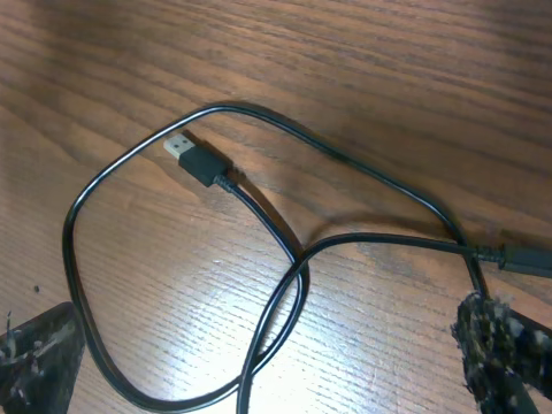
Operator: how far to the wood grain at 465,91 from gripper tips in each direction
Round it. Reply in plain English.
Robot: Move 0.09 metres to the right, 0.05 metres up and 0.10 metres forward.
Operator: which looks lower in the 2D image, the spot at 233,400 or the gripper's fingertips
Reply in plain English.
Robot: The spot at 233,400 is lower in the 2D image.
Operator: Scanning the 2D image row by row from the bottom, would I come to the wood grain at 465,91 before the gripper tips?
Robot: No.
